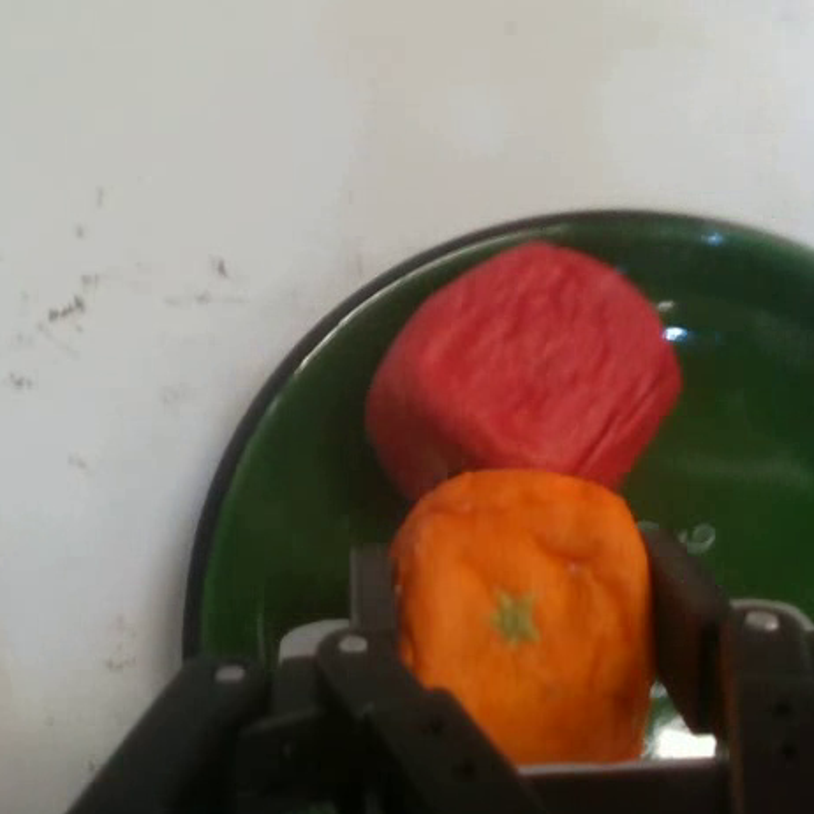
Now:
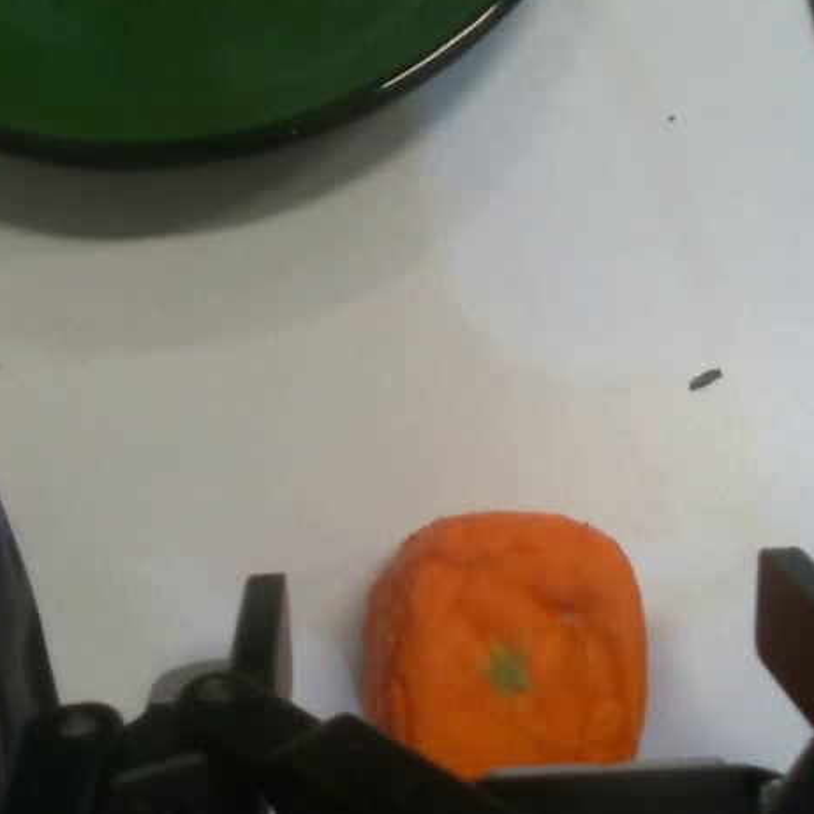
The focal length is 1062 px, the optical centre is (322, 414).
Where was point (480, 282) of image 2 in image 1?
out of view
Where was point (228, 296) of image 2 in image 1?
out of view
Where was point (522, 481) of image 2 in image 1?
out of view
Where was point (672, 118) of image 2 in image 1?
out of view
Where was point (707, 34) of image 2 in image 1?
out of view
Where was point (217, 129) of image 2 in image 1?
out of view
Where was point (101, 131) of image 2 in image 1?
out of view
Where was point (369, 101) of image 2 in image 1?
out of view
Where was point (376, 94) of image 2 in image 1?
out of view
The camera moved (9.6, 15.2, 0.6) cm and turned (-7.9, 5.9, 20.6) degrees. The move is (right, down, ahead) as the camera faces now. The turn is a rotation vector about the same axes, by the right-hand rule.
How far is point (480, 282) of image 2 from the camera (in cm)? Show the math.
Match in image 1: out of view, so can't triangulate
Estimated depth ≈ 25.5 cm
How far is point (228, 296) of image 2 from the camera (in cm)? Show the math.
Match in image 1: out of view, so can't triangulate
Estimated depth ≈ 25.7 cm
